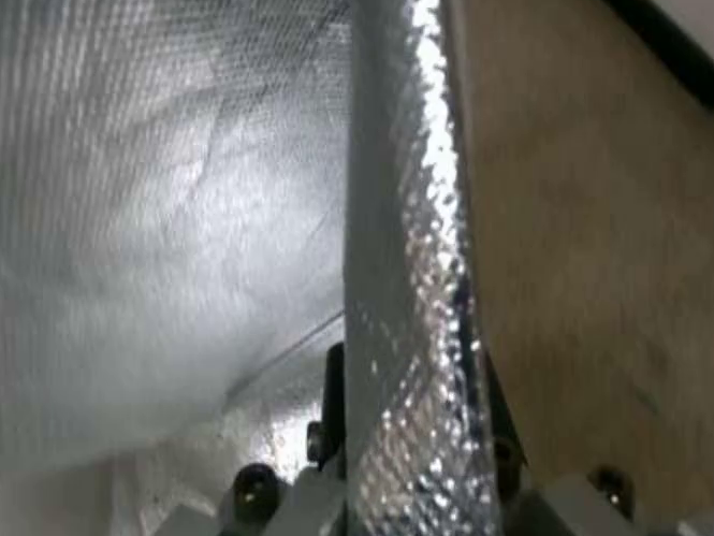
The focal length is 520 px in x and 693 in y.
### Let me know the depth of the surface at (690, 228).
Approximately 0.731 metres

### The surface at (699, 284) is it farther from camera than the surface at (617, 84)? Write 1 for yes and 0 for no.
0

### How far from the camera would you say the surface at (487, 144) is?
Approximately 0.814 metres

### Any idea how far the surface at (617, 84) is from the surface at (687, 264)?
Approximately 0.297 metres

### Of the two, the surface at (605, 229) and the surface at (571, 16), which is closest to the camera?
The surface at (605, 229)

### What's the depth of the surface at (687, 264) in this frame?
Approximately 0.699 metres

